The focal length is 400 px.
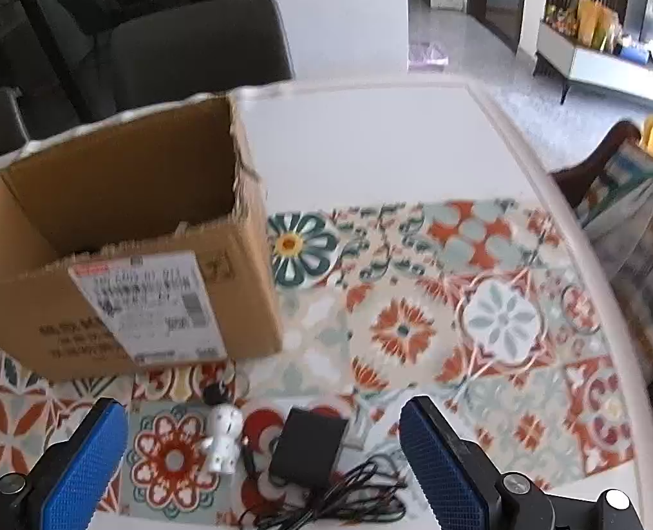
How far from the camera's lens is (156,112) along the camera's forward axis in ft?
0.901

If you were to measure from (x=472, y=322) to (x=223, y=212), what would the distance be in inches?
9.68

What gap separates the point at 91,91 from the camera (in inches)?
55.19

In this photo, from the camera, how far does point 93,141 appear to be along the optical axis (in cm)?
27.7

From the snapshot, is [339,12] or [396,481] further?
[339,12]

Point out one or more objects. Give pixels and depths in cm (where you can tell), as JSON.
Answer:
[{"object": "tangled cable", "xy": [328, 505]}, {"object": "small white figurine", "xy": [223, 437], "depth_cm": 25.3}, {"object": "open cardboard box", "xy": [154, 291], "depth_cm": 21.4}, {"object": "black adapter", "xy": [308, 447], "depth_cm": 24.2}]

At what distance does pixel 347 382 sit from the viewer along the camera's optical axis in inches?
11.72

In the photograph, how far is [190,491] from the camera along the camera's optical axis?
0.247m

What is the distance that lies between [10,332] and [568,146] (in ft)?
7.106

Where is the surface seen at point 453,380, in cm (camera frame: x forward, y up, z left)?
(29.4, -8.8, -10.2)

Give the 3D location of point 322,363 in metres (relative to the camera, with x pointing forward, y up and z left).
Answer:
(0.308, -0.078, 0.002)

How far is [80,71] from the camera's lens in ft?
4.305

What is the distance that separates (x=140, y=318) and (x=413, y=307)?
0.219 metres

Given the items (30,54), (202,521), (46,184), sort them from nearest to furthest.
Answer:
(202,521)
(46,184)
(30,54)

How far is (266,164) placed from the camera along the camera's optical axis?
18.12 inches

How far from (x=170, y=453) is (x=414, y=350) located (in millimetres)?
210

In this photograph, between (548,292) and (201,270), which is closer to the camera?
(201,270)

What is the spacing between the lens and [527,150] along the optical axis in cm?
45.9
